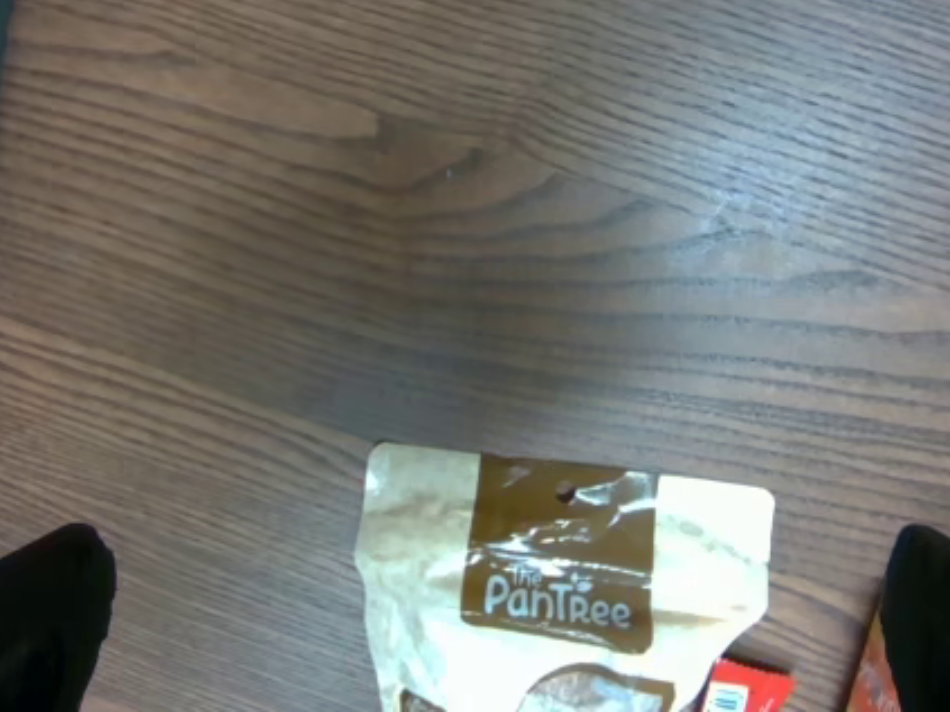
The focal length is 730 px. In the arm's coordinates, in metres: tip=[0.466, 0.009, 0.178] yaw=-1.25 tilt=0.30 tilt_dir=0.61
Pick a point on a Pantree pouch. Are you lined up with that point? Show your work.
Pantree pouch: pixel (564, 578)
Spot straight below the gripper: (527, 319)
Offset right in the picture ≈ 0.016 m
Offset up in the picture ≈ -0.094 m
Picture right, in the arm's axes = (cos(yaw), sin(yaw)) = (cos(-1.25), sin(-1.25)) = (0.315, -0.949)
Picture up, in the arm's axes = (-sin(yaw), cos(yaw)) = (0.949, 0.315)
Move = offset right · picture right + offset up · picture up = 0.016 · (0.315, -0.949) + (-0.094) · (0.949, 0.315) = (-0.084, -0.045) m
New position = tip + move = (0.466, 0.009) + (-0.084, -0.045) = (0.382, -0.036) m
Distance to move = √((-0.084)² + (-0.045)²) = 0.095 m
Lined up (within 0.02 m)? 0.095 ≥ 0.02, so no
